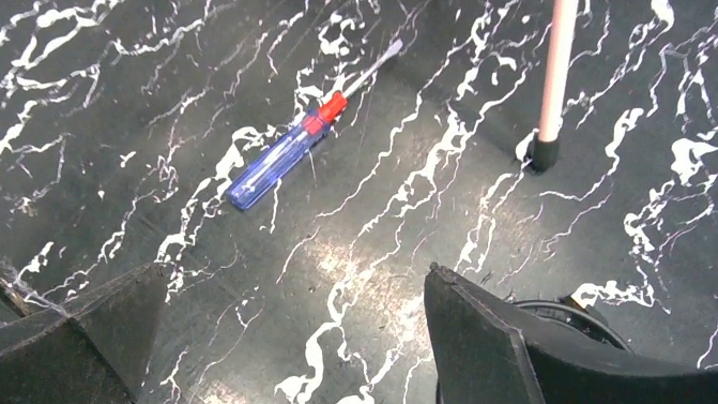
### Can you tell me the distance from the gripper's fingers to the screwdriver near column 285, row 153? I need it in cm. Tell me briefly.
22.2 centimeters, roughly.

